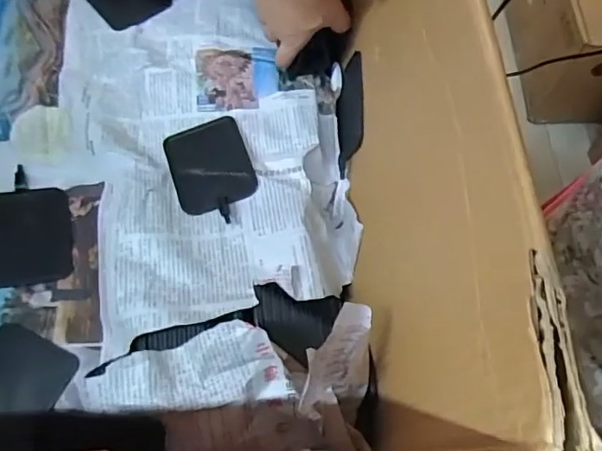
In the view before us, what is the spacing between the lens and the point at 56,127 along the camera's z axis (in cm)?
55.9

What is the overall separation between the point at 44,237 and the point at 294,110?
279 millimetres

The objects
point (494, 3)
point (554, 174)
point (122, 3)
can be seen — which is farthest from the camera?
point (494, 3)

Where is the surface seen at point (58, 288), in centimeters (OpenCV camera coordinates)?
(-22.7, 5.9, 49.6)

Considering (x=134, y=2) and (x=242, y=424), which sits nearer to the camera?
(x=242, y=424)

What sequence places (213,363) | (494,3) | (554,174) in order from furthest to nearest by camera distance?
(494,3) > (554,174) > (213,363)

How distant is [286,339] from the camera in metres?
0.457

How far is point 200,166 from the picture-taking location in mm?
541

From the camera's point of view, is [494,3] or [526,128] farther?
[494,3]

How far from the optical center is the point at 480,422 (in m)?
0.201

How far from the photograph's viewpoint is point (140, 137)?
1.863 feet

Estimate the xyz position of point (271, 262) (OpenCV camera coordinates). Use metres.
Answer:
(-0.028, 0.035, 0.496)

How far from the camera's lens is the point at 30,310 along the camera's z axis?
1.563ft

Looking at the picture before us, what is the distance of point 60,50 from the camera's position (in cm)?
59.8

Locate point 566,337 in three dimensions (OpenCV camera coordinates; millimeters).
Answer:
(82, 35, 161)

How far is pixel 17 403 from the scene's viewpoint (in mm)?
435

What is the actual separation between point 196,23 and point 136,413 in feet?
1.416

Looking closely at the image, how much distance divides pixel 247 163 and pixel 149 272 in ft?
0.477

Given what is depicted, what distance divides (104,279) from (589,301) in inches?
15.67

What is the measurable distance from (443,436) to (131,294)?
0.313m

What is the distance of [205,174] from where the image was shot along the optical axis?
535 mm

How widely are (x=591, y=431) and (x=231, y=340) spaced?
312mm
